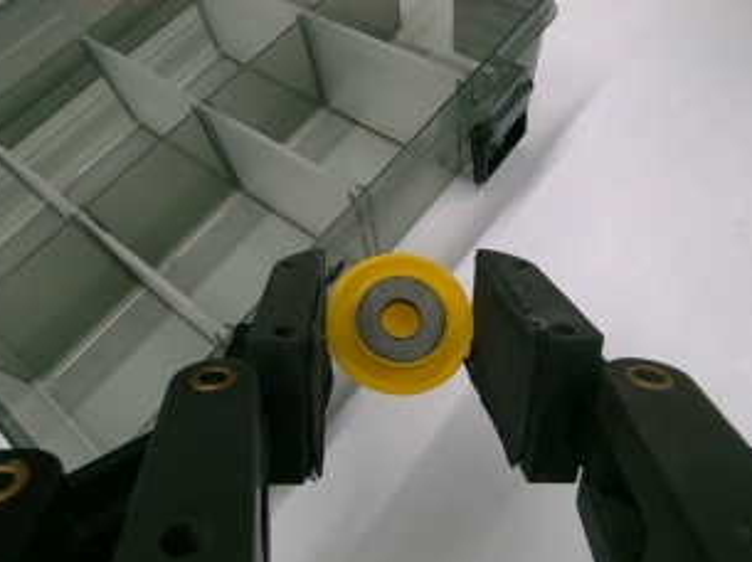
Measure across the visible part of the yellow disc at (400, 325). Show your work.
Physical size ≈ 2.5 cm
Edges: (400, 255), (400, 393)
Size in pixels = 393 - 255 = 138 px
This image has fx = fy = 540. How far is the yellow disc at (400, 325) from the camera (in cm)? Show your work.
Distance = focal length · physical size / size in pixels = 540 · 2.5 / 138 = 9.8 cm
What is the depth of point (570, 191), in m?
0.18
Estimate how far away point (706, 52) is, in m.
0.20
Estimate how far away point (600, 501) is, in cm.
7.1
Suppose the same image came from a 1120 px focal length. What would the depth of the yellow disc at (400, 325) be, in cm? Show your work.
Distance = focal length · physical size / size in pixels = 1120 · 2.5 / 138 = 20.3 cm
